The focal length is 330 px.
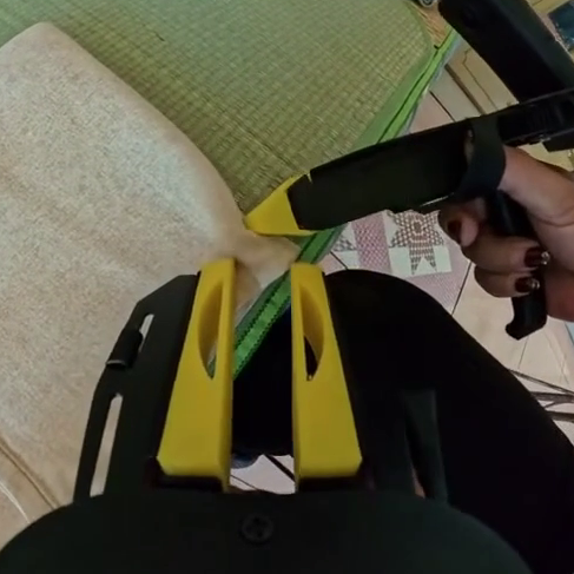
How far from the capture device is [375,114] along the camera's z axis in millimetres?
299

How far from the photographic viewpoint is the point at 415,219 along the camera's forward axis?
1.262 metres

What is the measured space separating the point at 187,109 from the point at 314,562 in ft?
0.867

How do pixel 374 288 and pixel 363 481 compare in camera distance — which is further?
pixel 374 288

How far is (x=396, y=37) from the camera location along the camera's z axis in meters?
0.347

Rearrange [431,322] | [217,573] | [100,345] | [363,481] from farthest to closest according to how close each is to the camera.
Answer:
[431,322]
[100,345]
[363,481]
[217,573]

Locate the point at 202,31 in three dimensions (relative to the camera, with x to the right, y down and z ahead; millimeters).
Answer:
(-70, -224, 235)

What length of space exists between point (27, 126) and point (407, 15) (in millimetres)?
497

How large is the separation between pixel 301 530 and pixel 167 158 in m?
0.196

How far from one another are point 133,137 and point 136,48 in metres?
0.107

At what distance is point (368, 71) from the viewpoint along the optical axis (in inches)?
12.16

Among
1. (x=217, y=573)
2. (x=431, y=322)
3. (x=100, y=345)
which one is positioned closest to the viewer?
(x=217, y=573)

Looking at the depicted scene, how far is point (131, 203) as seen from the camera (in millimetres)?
180

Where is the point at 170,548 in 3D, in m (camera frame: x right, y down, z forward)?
(-0.018, 0.044, 0.043)

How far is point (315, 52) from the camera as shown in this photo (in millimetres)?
282

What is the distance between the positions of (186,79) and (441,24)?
45.8cm

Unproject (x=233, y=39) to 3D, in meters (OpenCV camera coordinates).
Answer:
(-0.044, -0.220, 0.246)

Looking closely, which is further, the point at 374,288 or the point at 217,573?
the point at 374,288

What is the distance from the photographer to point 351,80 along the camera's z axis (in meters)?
0.295

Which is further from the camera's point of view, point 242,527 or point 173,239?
point 173,239

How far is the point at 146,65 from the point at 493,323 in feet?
5.788

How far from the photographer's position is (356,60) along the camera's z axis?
1.000 ft

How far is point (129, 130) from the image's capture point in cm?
17.7
